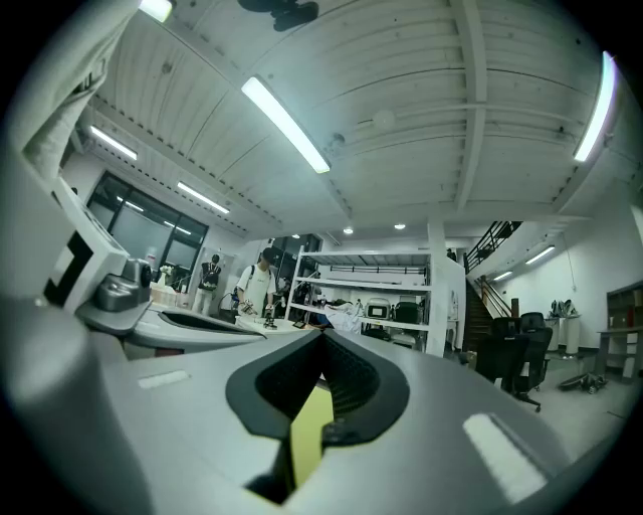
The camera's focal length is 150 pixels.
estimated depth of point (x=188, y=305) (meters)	3.22
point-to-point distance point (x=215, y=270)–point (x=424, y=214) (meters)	4.51
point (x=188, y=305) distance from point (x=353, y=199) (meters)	4.84
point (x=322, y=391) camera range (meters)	0.65
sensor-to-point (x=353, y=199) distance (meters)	2.48
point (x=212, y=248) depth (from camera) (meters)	3.93
